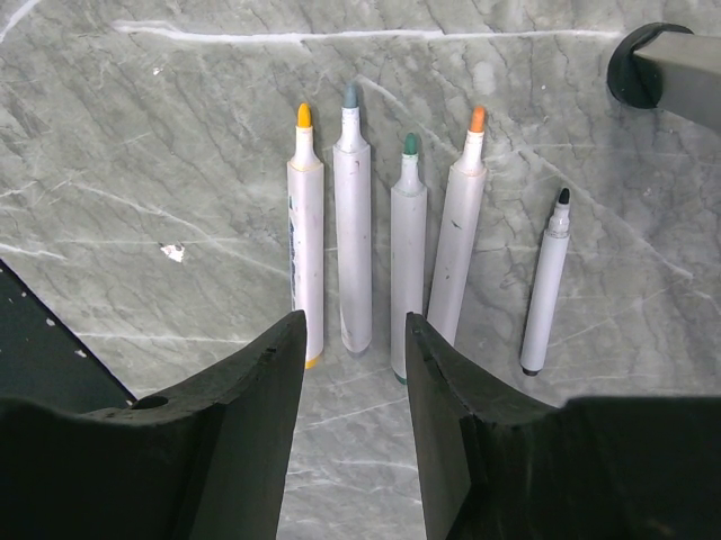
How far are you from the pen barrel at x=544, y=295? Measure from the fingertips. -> The fingertips are 79 mm from the pen barrel at x=544, y=295.
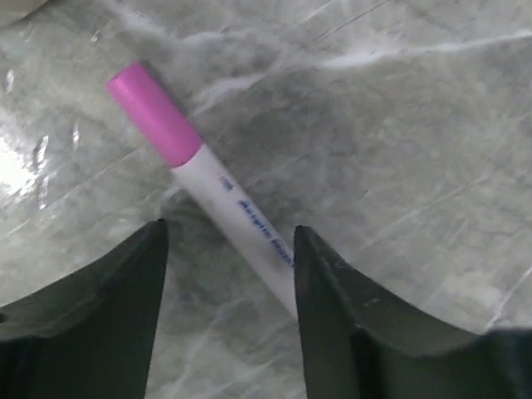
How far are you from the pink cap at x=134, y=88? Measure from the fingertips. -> The fingertips are 52 mm from the pink cap at x=134, y=88.
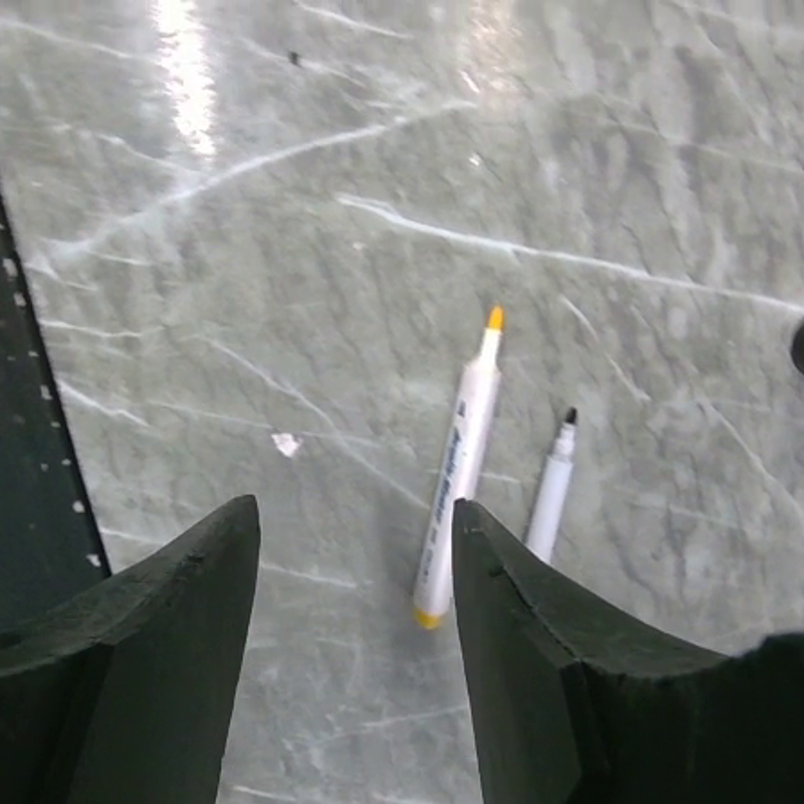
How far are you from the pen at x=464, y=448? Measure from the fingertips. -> The fingertips are 88 mm from the pen at x=464, y=448.
